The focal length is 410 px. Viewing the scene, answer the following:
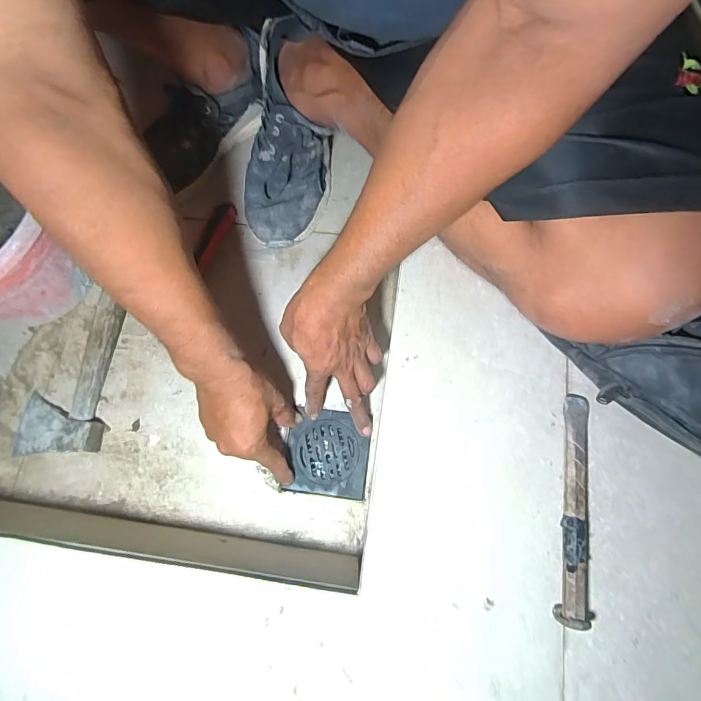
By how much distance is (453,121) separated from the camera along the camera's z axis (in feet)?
0.82

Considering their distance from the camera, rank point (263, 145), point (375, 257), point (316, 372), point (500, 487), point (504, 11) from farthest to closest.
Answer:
1. point (263, 145)
2. point (316, 372)
3. point (500, 487)
4. point (375, 257)
5. point (504, 11)

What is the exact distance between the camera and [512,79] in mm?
224

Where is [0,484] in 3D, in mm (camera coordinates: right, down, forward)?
(-423, 162, 492)

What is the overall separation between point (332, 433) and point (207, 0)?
0.45 metres

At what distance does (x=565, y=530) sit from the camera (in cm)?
34.7

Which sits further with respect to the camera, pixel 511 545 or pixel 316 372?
pixel 316 372

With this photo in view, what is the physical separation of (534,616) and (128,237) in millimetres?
441

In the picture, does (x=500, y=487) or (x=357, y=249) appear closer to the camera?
(x=357, y=249)

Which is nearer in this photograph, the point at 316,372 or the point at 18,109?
the point at 18,109

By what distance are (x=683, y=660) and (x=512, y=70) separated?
46.1 centimetres

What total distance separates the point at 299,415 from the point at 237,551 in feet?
0.53

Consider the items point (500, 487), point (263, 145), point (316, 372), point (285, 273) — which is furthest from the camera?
point (285, 273)

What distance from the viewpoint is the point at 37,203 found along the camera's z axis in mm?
257

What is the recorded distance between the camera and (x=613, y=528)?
357mm

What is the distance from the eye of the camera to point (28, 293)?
468 millimetres

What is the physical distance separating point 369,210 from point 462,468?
0.798ft

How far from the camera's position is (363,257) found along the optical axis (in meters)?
0.33

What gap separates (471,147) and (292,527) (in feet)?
1.39

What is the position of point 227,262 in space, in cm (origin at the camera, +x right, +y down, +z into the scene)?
(-17.2, -12.3, 57.2)

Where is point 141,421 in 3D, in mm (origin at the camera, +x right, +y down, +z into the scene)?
(-261, 88, 509)

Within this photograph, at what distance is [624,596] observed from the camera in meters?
0.34

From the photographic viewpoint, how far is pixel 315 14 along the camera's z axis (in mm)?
306
